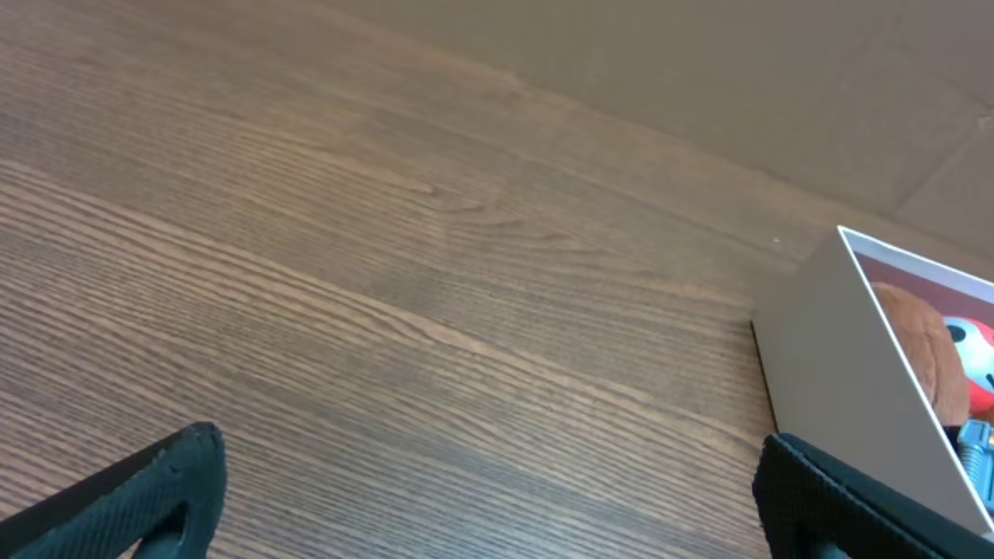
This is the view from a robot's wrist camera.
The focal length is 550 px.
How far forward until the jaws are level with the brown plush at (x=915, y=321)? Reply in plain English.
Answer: Looking down the gripper's axis, the fingertips are behind the brown plush at (x=915, y=321) by 6.9 in.
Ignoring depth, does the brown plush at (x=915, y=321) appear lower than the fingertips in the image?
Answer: No.
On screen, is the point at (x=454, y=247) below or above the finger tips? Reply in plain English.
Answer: In the frame, the point at (x=454, y=247) is above the finger tips.
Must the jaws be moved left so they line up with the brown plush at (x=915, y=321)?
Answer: no
